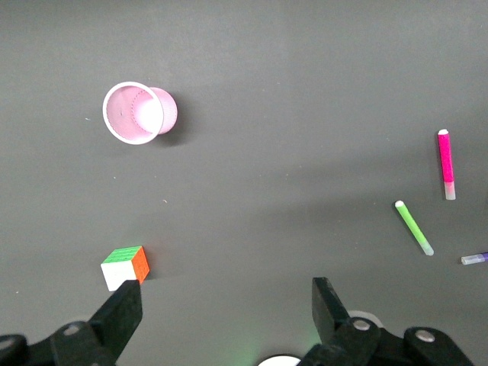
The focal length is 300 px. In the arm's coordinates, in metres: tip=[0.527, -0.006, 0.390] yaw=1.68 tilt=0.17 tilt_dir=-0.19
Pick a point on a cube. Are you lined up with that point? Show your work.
Cube: pixel (126, 263)
Spot straight below the gripper: (251, 166)
Error right in the picture ~ -0.229 m
Error up in the picture ~ -0.166 m
Picture right, in the arm's axes = (cos(yaw), sin(yaw)) = (cos(1.68), sin(1.68)) = (-0.109, 0.994)
Picture up, in the arm's axes = (-sin(yaw), cos(yaw)) = (-0.994, -0.109)
Move = error right * picture right + error up * picture up = -0.229 * (-0.109, 0.994) + (-0.166) * (-0.994, -0.109) = (0.190, -0.210) m
New position = tip + move = (0.527, -0.006) + (0.190, -0.210) = (0.717, -0.216) m
Length of the move = sqrt(0.190**2 + (-0.210)**2) = 0.283 m
Lined up (within 0.02 m)? 0.283 >= 0.02, so no
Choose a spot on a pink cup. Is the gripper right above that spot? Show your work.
Pink cup: pixel (139, 112)
Spot straight below the gripper: (251, 166)
Error right in the picture ~ -0.196 m
Error up in the picture ~ 0.101 m
Picture right, in the arm's axes = (cos(yaw), sin(yaw)) = (cos(1.68), sin(1.68)) = (-0.109, 0.994)
Picture up, in the arm's axes = (-sin(yaw), cos(yaw)) = (-0.994, -0.109)
Move = error right * picture right + error up * picture up = -0.196 * (-0.109, 0.994) + 0.101 * (-0.994, -0.109) = (-0.079, -0.206) m
New position = tip + move = (0.527, -0.006) + (-0.079, -0.206) = (0.448, -0.212) m
Length of the move = sqrt((-0.079)**2 + (-0.206)**2) = 0.221 m
Lined up (within 0.02 m)? 0.221 >= 0.02, so no
